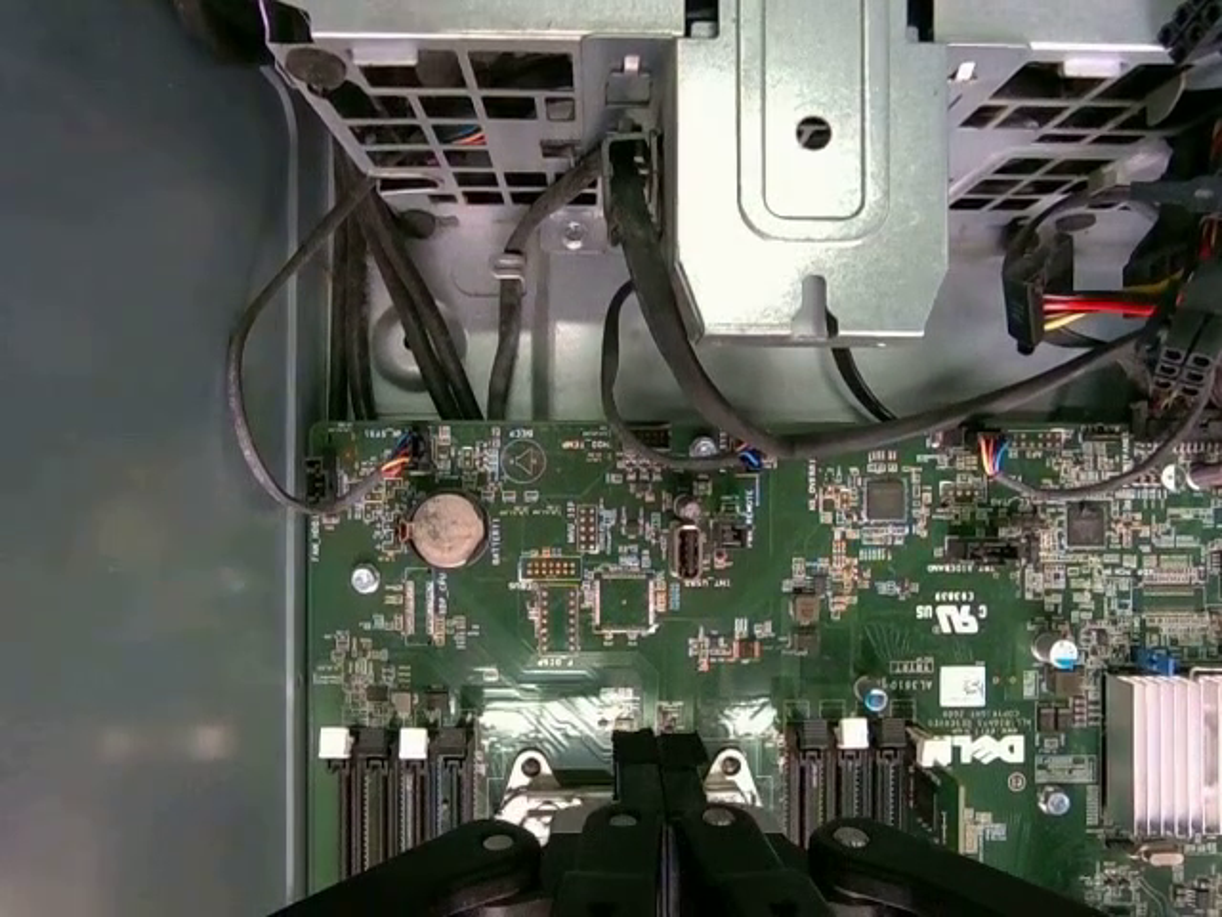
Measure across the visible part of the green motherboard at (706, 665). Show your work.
Real size ≈ 24.6 cm
Edge pixels: (308, 657), (1188, 676)
Size in the image = sqrt((1188 - 308)^2 + (676 - 657)^2) = 880 px
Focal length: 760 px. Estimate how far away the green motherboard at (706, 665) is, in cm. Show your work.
Depth = focal length * real size / size in the image = 760 * 24.6 / 880 = 21.2 cm
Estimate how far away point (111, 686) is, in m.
0.13
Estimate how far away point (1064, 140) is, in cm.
17.2
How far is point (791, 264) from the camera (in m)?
0.13
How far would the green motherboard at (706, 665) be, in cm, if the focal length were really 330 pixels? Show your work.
Depth = focal length * real size / size in the image = 330 * 24.6 / 880 = 9.2 cm
